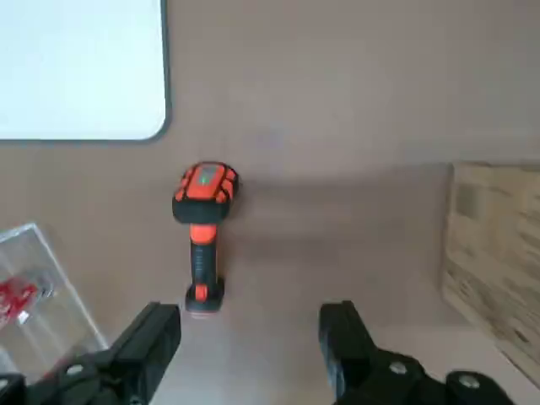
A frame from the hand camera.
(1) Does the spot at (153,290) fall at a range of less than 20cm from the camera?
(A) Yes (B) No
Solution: (B) No
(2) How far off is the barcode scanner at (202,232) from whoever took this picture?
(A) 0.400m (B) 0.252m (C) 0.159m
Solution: (A) 0.400m
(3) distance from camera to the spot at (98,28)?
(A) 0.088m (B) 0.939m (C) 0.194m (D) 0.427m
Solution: (D) 0.427m
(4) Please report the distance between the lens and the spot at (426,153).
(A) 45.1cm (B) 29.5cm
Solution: (A) 45.1cm
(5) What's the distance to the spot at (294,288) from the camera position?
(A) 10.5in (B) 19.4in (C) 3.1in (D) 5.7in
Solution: (B) 19.4in
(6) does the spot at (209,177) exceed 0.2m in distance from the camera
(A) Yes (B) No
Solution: (A) Yes
